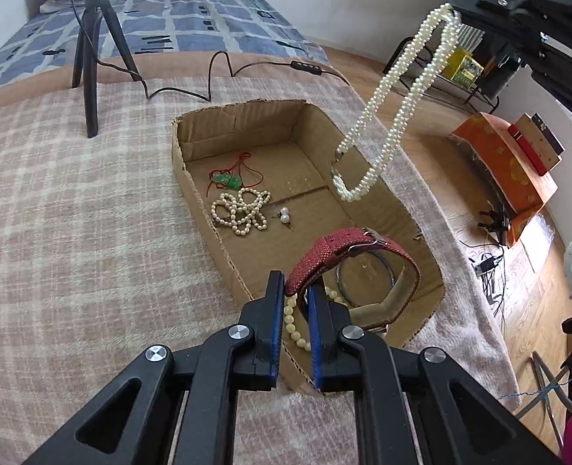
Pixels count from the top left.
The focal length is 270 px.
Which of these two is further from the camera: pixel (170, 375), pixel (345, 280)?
pixel (345, 280)

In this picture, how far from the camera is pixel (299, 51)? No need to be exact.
approximately 568 mm

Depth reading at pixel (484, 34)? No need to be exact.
approximately 1191 mm

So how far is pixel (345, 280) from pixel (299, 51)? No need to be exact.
approximately 596 mm

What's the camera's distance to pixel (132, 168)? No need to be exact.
approximately 243 mm

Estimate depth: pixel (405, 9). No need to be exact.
approximately 1302 mm

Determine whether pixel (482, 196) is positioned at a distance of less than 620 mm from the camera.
no

